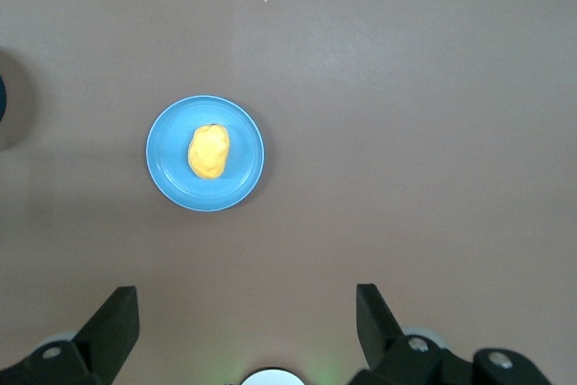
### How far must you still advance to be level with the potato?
0.438 m

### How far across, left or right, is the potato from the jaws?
Left 0.085 m

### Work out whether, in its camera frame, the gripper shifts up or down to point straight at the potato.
Up

